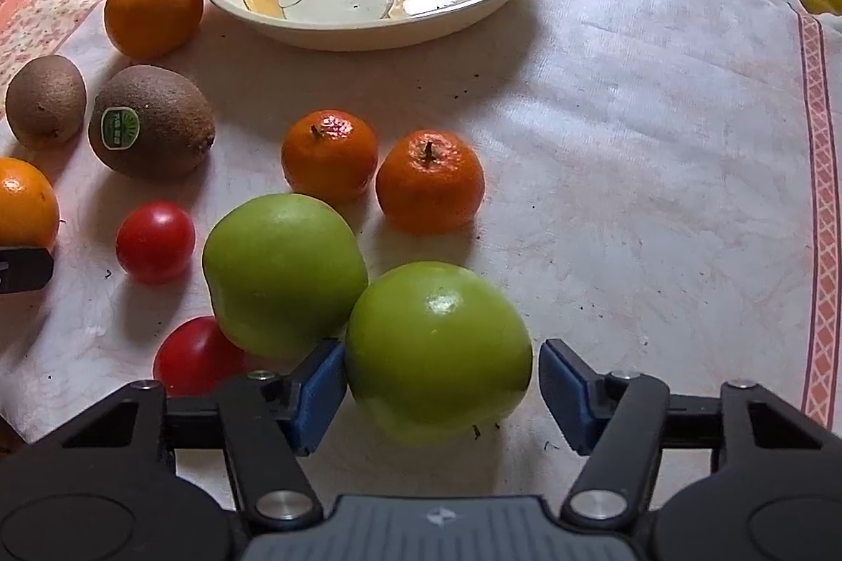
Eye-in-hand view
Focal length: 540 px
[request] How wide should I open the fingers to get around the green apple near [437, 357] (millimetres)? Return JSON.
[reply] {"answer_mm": 46}
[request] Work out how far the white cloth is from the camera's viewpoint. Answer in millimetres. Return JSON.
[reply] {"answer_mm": 233}
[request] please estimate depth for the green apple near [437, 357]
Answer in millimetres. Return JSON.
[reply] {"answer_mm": 119}
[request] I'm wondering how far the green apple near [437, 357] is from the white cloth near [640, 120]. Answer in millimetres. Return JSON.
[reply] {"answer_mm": 166}
